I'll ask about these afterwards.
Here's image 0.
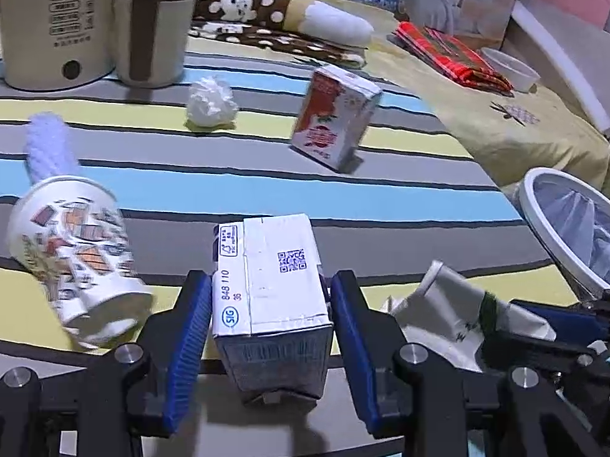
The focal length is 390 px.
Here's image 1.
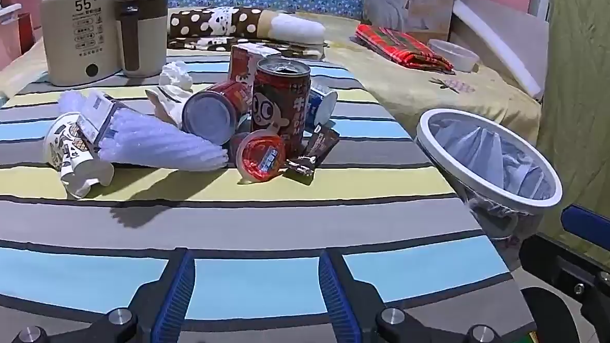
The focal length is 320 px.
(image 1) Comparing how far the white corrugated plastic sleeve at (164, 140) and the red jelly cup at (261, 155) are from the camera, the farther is the red jelly cup.
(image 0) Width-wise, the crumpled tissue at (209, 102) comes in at 4.1 centimeters.
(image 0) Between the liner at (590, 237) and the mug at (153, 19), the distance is 60.6 centimeters.
